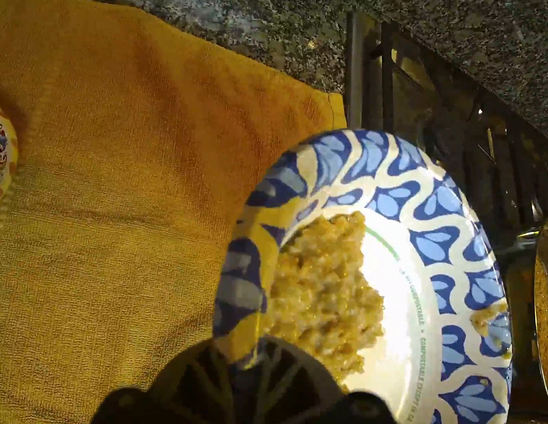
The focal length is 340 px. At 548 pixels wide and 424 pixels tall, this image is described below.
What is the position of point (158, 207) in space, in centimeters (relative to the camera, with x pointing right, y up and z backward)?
(-8.9, 0.4, -25.7)

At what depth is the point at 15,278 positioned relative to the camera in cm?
19.8

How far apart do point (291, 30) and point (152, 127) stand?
0.724ft

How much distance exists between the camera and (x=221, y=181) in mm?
290

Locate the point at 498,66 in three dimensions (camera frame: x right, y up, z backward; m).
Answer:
(0.388, 0.254, -0.562)

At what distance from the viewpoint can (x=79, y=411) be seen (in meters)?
0.192

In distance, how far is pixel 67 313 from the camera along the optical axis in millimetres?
206

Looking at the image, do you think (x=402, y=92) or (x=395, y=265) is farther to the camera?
(x=402, y=92)

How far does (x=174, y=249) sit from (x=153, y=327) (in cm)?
6.0

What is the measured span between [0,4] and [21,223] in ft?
0.655

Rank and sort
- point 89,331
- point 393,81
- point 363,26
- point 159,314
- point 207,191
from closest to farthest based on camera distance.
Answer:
1. point 89,331
2. point 159,314
3. point 207,191
4. point 393,81
5. point 363,26

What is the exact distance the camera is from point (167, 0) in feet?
1.068

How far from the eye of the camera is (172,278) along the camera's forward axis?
0.814ft

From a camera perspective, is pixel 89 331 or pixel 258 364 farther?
pixel 89 331

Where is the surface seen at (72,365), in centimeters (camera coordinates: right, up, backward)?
(-13.3, -10.1, -19.9)

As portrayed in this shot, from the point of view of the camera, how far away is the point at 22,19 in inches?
9.65

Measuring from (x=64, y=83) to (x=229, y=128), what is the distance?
5.55 inches

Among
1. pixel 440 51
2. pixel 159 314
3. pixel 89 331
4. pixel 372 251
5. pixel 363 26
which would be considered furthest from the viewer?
pixel 440 51

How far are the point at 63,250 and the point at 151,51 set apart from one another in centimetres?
18.9

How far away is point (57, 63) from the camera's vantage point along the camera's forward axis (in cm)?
25.0

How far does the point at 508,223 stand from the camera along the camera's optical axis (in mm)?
462

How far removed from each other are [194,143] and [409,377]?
0.770 feet

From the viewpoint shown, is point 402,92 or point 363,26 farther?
point 363,26
